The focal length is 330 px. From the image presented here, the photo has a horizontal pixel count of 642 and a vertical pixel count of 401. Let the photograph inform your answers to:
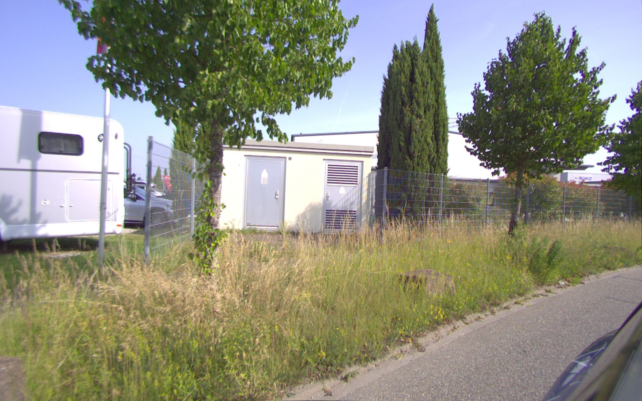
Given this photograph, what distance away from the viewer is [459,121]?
26.3 ft

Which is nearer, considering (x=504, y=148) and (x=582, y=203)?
(x=504, y=148)

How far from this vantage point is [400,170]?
1058 centimetres

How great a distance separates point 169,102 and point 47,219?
5865 millimetres

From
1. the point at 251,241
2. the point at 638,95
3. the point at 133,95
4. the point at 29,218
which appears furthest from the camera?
the point at 638,95

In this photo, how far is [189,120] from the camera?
2.86 metres

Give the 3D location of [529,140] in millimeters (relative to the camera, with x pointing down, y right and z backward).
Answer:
(-1112, 4402, -6882)

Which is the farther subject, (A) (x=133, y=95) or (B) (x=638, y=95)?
(B) (x=638, y=95)

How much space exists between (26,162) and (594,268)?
1169 cm

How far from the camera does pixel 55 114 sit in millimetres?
6629

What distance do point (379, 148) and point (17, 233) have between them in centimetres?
1022

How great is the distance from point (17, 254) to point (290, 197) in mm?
6350

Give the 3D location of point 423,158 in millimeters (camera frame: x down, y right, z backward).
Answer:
(-1176, 3370, -10509)

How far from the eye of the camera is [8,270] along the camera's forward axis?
503cm

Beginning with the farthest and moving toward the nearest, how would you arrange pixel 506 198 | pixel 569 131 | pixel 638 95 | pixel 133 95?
pixel 506 198
pixel 638 95
pixel 569 131
pixel 133 95

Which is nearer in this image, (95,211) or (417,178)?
(95,211)

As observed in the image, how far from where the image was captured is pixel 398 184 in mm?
10659

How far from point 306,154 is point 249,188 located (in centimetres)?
201

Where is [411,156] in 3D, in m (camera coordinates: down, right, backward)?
(-1.24, 3.00, -10.55)

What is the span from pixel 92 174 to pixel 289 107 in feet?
20.3

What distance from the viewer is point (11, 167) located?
6.24 m

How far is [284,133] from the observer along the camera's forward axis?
405cm

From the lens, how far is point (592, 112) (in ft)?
21.2
